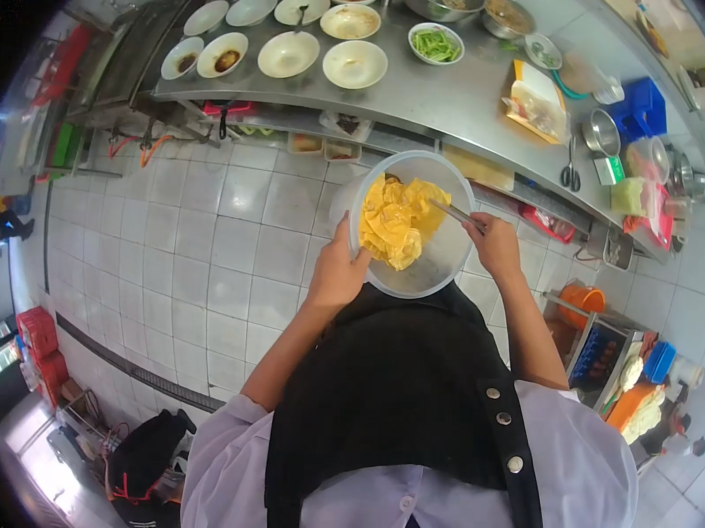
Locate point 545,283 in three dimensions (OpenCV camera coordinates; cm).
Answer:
(138.1, 13.2, 158.6)

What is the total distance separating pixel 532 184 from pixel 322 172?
3.480ft

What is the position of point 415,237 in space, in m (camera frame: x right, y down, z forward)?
(0.159, -0.066, 0.668)

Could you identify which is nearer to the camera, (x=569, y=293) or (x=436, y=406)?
(x=436, y=406)

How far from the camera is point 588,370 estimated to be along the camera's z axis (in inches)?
38.91

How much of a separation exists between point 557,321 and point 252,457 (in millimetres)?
2066

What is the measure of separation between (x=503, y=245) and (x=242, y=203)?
1.440 metres

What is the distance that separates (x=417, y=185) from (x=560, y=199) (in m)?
0.858

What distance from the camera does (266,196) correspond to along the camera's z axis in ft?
4.874

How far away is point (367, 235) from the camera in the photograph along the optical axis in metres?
0.647

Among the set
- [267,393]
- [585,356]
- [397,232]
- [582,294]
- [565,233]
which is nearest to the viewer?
[267,393]

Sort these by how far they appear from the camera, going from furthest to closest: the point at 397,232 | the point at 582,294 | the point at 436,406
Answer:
1. the point at 582,294
2. the point at 397,232
3. the point at 436,406

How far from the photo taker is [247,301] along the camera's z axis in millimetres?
1582

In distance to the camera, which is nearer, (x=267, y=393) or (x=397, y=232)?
(x=267, y=393)

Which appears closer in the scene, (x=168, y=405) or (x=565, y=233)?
(x=565, y=233)

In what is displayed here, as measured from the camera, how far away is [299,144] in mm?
1202

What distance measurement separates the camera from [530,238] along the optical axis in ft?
4.989

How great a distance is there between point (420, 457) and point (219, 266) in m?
1.664

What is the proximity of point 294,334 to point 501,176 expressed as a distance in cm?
95.5

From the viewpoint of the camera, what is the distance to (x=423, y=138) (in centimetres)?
91.3

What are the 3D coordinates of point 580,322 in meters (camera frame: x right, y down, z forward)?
(1.469, 0.370, 1.268)

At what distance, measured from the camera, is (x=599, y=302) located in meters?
1.233

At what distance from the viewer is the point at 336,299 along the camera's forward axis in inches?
15.74
